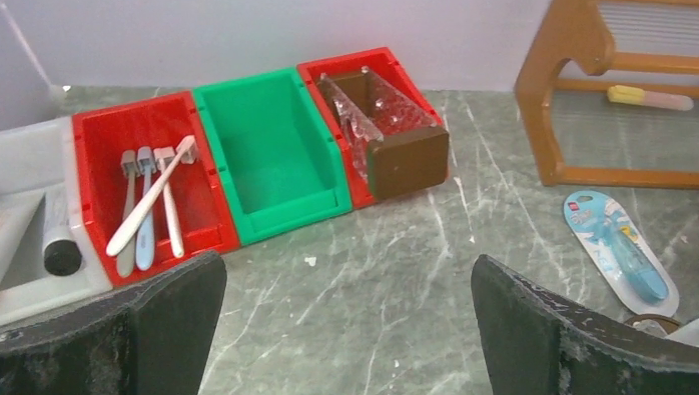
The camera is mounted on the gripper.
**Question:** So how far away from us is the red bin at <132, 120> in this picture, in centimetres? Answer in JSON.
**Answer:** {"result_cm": 47.4}

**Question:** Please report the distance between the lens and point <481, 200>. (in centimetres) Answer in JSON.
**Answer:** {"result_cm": 50.9}

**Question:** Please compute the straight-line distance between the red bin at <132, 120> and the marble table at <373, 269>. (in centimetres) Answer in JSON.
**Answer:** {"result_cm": 30.4}

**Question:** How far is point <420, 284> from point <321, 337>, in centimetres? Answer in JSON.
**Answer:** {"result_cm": 11.4}

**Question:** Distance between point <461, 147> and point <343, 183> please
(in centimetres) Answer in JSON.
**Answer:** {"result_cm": 19.2}

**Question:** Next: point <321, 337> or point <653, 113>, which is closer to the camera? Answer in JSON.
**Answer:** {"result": "point <321, 337>"}

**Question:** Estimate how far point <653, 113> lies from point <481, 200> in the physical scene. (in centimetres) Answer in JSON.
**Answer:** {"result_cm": 32.6}

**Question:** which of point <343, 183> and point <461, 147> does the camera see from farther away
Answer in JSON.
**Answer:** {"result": "point <461, 147>"}

